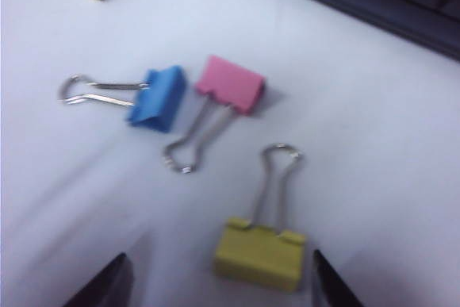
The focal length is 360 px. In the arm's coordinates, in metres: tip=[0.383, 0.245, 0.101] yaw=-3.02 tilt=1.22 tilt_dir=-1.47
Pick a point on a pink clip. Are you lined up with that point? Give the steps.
Pink clip: at (231, 84)
Spot straight below the gripper: (225, 269)
Gap right in the image ≈ -0.003 m
Gap up in the image ≈ 0.069 m
Image right, in the arm's axes = (cos(yaw), sin(yaw)) = (cos(-3.02), sin(-3.02)) = (-0.993, -0.121)
Image up, in the arm's axes = (-sin(yaw), cos(yaw)) = (0.121, -0.993)
Move = gap right × image right + gap up × image up = -0.003 × (-0.993, -0.121) + 0.069 × (0.121, -0.993) = (0.011, -0.068) m
New position = tip + move = (0.383, 0.245) + (0.011, -0.068) = (0.394, 0.177) m
Distance to move = √(0.011² + (-0.068)²) = 0.069 m
Lined up (within 0.02 m)? 0.069 ≥ 0.02, so no
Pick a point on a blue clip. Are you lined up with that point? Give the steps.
Blue clip: at (159, 95)
Spot straight below the gripper: (225, 269)
Gap right in the image ≈ -0.030 m
Gap up in the image ≈ 0.061 m
Image right, in the arm's axes = (cos(yaw), sin(yaw)) = (cos(-3.02), sin(-3.02)) = (-0.993, -0.121)
Image up, in the arm's axes = (-sin(yaw), cos(yaw)) = (0.121, -0.993)
Move = gap right × image right + gap up × image up = -0.030 × (-0.993, -0.121) + 0.061 × (0.121, -0.993) = (0.037, -0.057) m
New position = tip + move = (0.383, 0.245) + (0.037, -0.057) = (0.420, 0.188) m
Distance to move = √(0.037² + (-0.057)²) = 0.068 m
Lined up (within 0.02 m)? 0.068 ≥ 0.02, so no
